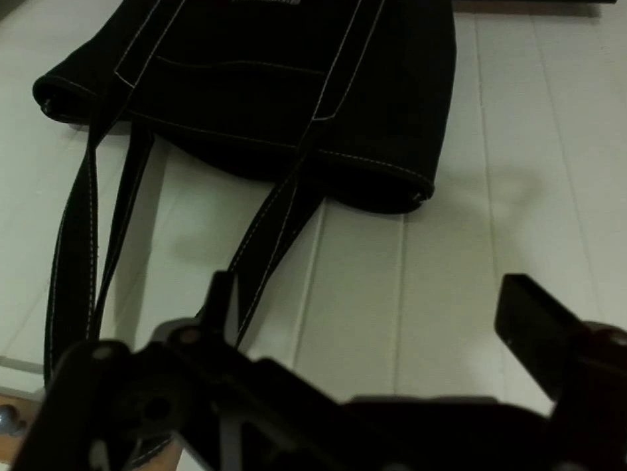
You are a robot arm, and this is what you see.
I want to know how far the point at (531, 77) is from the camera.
26 inches
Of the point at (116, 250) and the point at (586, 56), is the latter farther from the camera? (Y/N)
Y
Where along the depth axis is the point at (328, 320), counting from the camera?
17 inches
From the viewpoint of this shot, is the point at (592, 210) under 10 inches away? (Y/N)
N
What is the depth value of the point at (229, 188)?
21 inches
